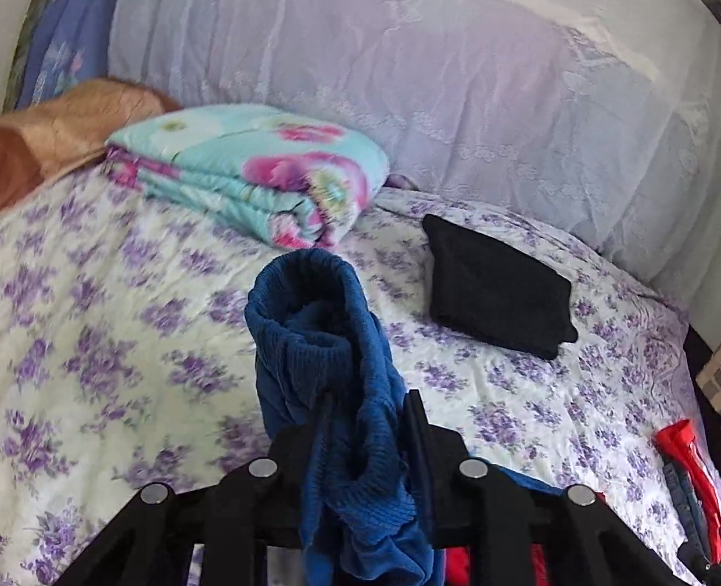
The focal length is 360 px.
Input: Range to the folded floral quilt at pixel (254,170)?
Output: 18.2 inches.
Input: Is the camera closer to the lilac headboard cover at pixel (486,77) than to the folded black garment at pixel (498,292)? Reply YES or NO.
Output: NO.
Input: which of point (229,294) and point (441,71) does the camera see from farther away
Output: Point (441,71), I'd say.
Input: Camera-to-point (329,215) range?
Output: Looks like 18.3 inches.
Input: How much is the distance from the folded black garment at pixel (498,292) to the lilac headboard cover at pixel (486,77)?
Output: Straight line: 20.7 inches.
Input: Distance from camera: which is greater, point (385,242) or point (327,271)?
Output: Point (385,242) is the farther one.
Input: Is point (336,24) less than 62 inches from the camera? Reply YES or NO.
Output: YES.
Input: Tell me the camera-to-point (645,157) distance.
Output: 25.0 inches from the camera.
